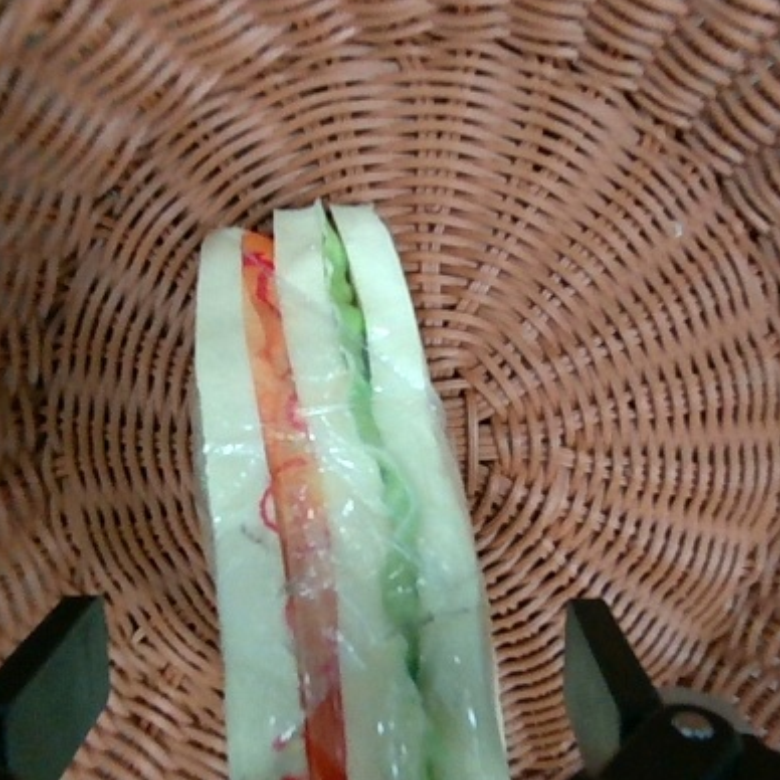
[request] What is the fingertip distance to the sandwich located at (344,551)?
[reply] Roughly 2.9 centimeters.
